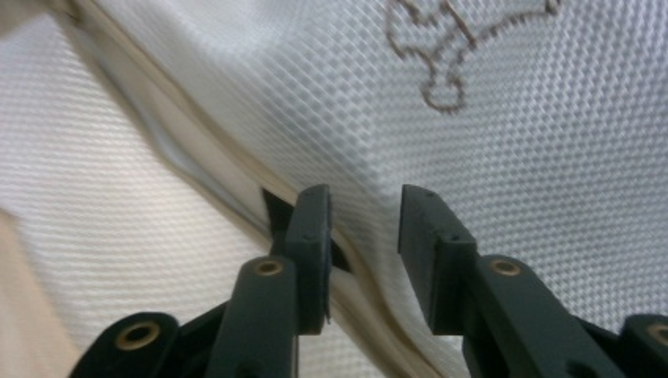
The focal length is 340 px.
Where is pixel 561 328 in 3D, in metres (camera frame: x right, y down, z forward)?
(0.035, 0.021, 0.052)

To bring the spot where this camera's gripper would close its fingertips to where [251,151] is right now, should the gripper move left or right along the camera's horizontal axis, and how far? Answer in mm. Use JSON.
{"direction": "left", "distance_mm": 40}

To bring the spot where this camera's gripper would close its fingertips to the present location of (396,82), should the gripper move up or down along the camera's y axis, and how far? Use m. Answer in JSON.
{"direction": "up", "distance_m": 0.049}

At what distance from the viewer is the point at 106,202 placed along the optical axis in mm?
155

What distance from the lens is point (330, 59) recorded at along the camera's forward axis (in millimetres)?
125

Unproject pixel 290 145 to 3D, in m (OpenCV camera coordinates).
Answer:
(-0.014, -0.015, 0.114)

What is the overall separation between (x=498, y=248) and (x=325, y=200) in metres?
0.063

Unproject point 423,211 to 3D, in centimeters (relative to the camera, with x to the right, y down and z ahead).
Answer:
(2.2, 0.5, 8.4)

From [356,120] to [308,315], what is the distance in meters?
0.075

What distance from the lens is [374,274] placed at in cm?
11.4

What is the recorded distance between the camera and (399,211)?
0.106 meters

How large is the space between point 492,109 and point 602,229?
0.064m

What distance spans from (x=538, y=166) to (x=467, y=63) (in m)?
0.049

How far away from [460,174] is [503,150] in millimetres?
29

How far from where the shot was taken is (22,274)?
0.463 feet

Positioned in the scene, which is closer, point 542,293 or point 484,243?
point 542,293

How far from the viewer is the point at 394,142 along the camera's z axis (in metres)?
0.118

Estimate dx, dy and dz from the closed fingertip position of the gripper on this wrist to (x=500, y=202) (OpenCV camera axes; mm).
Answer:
(49, -4, 6)

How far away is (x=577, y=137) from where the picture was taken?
13.3cm

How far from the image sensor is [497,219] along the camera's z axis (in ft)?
0.381

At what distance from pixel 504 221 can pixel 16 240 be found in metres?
0.195

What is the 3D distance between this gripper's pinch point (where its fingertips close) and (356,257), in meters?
0.016

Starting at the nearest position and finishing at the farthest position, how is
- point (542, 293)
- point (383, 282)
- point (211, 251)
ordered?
point (542, 293), point (383, 282), point (211, 251)

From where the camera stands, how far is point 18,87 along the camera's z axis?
164 mm

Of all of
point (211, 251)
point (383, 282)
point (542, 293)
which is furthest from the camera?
point (211, 251)

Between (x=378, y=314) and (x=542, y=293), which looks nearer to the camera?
(x=542, y=293)
